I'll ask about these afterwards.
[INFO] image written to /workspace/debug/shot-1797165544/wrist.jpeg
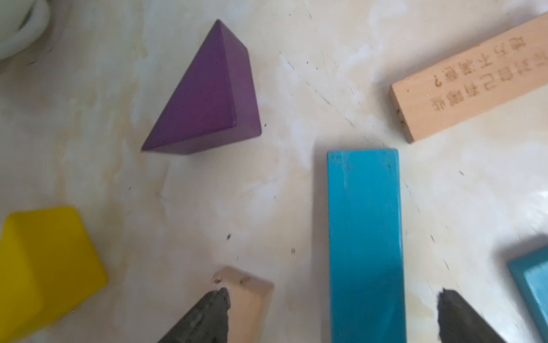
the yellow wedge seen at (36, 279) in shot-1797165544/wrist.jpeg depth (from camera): 0.13 meters
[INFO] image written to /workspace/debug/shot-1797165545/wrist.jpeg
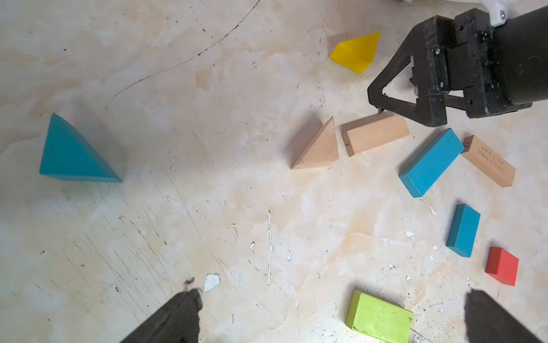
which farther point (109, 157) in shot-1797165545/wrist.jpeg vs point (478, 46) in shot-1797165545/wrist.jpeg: point (109, 157) in shot-1797165545/wrist.jpeg
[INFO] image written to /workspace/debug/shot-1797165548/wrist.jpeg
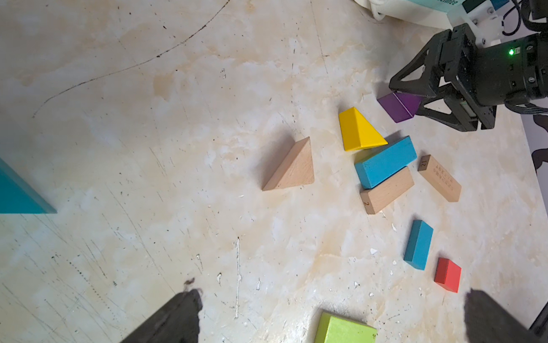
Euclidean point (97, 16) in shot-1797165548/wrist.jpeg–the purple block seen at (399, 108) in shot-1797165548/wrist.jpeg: 0.30 meters
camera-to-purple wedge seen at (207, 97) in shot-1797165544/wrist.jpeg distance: 0.11 meters
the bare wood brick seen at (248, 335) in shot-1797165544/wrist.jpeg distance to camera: 0.12 meters
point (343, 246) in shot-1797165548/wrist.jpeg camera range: 0.29 meters
